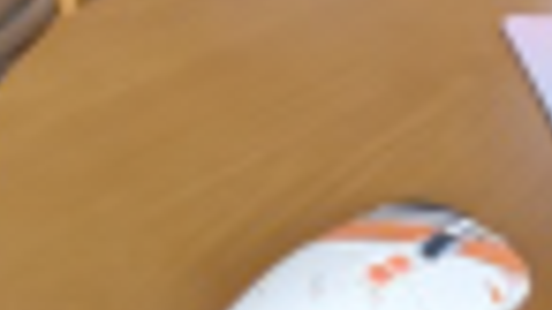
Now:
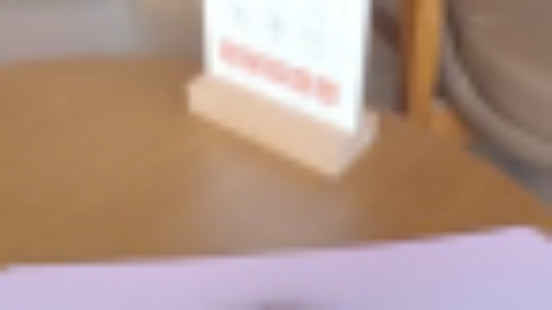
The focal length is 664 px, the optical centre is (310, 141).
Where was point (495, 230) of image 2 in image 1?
out of view
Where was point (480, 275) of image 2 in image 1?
out of view
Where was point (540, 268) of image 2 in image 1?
out of view
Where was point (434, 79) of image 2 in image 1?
out of view
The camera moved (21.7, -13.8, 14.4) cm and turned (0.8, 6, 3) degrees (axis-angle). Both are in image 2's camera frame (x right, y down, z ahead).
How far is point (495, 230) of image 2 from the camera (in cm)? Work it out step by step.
Same point in image 1: out of view, so can't triangulate
Depth ≈ 31.3 cm
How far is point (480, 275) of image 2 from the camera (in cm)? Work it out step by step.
Same point in image 1: out of view, so can't triangulate
Depth ≈ 28.8 cm
